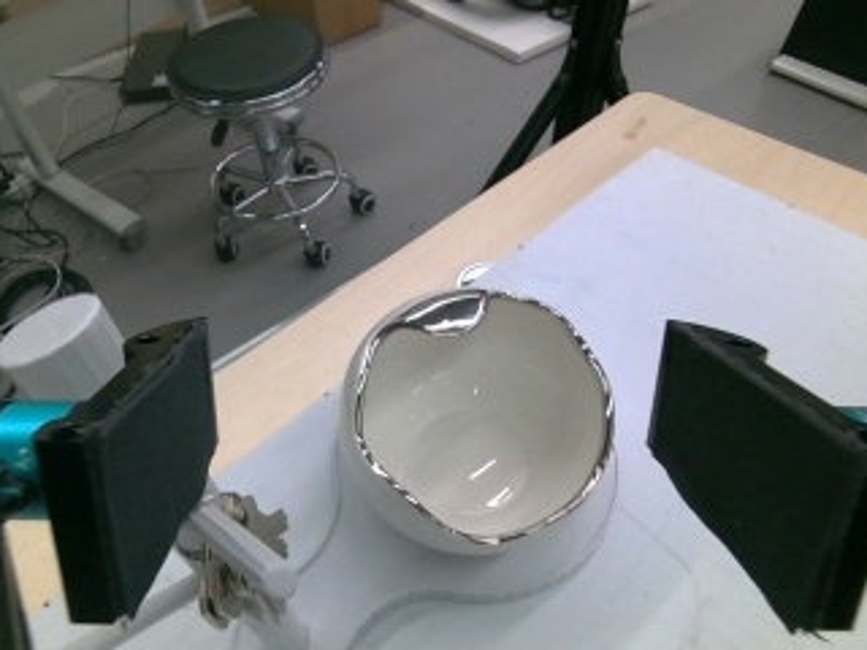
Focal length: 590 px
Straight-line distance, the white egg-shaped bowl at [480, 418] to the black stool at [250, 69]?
962 millimeters
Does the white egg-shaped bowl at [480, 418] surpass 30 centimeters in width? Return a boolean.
false
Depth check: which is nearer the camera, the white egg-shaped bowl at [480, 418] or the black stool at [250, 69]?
the white egg-shaped bowl
